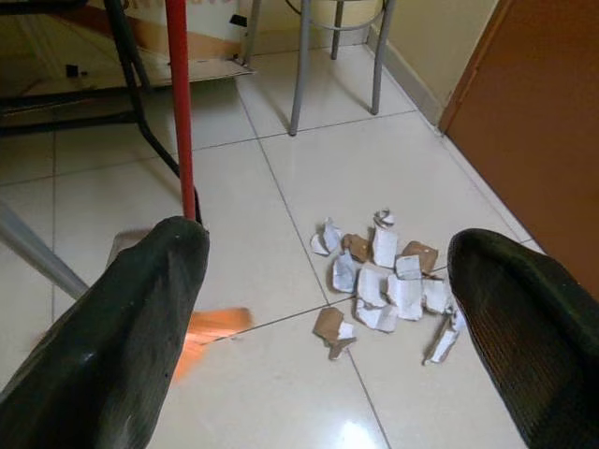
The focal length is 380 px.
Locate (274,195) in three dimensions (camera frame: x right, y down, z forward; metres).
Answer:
(-0.069, -0.065, 1.042)

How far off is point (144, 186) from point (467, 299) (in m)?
1.027

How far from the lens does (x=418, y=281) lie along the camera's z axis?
896mm

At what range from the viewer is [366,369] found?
0.792m

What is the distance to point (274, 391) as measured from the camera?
0.756 m

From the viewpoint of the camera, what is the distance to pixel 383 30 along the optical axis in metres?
1.058

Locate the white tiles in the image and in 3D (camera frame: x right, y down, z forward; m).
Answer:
[383, 275], at (0.198, 0.133, 0.908)

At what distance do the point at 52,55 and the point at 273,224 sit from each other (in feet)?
2.977

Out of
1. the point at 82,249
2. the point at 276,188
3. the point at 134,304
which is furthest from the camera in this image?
the point at 276,188

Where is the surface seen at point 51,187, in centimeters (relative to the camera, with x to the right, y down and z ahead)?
(-64.6, -8.4, 98.2)

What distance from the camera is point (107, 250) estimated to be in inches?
35.02

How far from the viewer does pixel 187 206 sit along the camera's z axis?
0.638 m

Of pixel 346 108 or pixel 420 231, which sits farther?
pixel 346 108

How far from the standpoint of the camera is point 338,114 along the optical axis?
1.260 metres

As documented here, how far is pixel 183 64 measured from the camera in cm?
44.6

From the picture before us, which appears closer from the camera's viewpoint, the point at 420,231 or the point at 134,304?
the point at 134,304

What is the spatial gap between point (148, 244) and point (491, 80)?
115.8 centimetres

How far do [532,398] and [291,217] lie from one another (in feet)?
3.081
